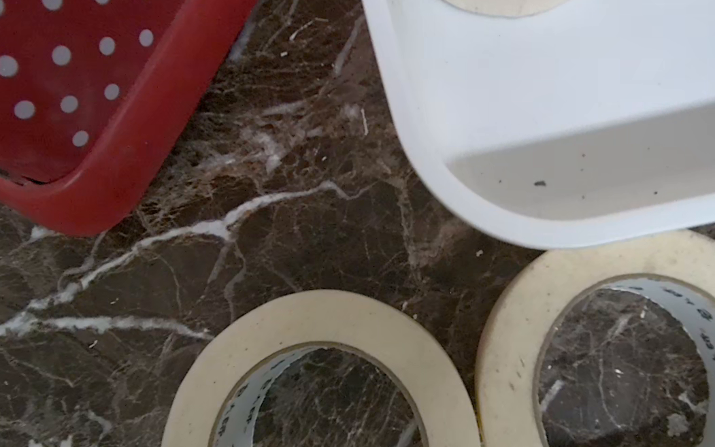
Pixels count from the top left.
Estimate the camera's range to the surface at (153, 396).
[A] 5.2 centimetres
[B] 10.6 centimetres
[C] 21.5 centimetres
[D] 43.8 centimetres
C

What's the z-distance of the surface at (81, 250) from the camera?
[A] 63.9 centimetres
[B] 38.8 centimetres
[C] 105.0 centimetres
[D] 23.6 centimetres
D

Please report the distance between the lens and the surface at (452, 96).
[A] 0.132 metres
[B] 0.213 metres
B

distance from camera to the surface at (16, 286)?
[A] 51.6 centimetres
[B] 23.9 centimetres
B

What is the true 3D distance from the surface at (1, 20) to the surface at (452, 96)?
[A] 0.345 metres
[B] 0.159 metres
B

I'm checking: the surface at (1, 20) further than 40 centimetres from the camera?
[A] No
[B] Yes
A

